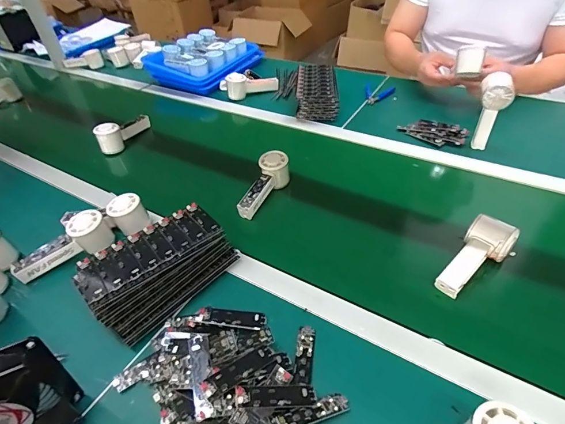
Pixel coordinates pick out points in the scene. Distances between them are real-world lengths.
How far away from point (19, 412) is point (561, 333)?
1.016 metres

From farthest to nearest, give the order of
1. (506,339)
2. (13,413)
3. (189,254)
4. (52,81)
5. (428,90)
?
1. (52,81)
2. (428,90)
3. (506,339)
4. (189,254)
5. (13,413)

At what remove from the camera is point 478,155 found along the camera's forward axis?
75.5cm

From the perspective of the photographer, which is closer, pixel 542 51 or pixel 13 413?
pixel 13 413

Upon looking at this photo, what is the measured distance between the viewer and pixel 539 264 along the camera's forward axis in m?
0.869

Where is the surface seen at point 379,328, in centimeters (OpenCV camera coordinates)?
(13.3, 15.9, 47.8)

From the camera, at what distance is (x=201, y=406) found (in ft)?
1.228

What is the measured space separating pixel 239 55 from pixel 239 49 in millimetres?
20

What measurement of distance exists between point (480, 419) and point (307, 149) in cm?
100.8

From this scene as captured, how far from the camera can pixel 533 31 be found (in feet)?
3.182

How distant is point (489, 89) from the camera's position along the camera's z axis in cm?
68.4

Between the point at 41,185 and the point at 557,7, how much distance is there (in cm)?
142.8

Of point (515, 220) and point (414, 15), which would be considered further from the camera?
point (414, 15)

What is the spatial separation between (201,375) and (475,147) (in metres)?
0.718

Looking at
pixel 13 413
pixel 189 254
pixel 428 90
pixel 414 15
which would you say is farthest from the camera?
pixel 414 15

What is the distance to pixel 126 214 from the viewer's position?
60.0 centimetres

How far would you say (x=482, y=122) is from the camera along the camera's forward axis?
2.434 feet

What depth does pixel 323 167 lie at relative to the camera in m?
1.291

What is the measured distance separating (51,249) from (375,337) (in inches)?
20.59

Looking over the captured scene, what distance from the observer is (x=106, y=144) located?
0.858 metres

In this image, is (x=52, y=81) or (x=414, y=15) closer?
(x=414, y=15)

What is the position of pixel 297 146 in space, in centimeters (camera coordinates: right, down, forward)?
(5.3, -23.1, 123.0)

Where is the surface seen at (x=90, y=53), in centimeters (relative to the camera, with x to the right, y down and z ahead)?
(-77.2, -63.6, 140.2)
